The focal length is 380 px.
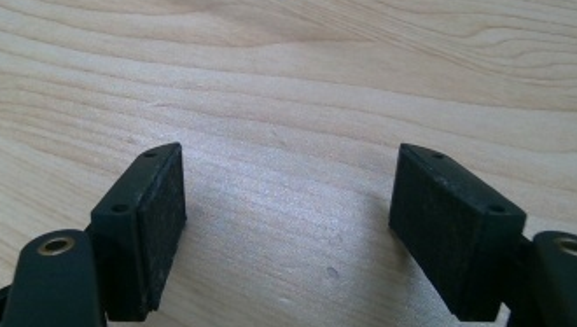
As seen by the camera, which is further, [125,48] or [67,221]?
[125,48]

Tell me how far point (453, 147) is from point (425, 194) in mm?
50

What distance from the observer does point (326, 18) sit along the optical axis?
0.489 ft

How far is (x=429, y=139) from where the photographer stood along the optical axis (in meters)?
0.126

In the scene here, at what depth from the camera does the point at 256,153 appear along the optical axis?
0.389 feet

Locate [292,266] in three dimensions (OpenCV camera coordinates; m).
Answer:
(0.001, 0.028, 0.103)

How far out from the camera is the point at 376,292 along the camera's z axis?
10.1cm

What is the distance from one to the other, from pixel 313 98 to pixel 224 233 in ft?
0.181

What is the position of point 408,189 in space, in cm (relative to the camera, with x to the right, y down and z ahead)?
(2.7, 0.6, 8.9)

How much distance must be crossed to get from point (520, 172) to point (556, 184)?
1.1cm

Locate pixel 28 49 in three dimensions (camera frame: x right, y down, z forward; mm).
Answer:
(-96, -42, 132)

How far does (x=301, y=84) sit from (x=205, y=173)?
1.83 inches

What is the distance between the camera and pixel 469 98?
135 mm

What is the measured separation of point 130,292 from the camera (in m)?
0.066

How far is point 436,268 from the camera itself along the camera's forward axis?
0.080m

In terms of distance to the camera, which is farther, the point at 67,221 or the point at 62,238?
the point at 67,221

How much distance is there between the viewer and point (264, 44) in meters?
0.140

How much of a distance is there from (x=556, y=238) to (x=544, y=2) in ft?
0.444

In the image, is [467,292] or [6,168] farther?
[6,168]

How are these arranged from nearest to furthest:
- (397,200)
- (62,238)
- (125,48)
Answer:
(62,238) → (397,200) → (125,48)

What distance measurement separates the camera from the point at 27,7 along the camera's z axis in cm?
14.2

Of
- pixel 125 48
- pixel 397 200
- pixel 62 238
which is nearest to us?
pixel 62 238

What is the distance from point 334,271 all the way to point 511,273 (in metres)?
0.043
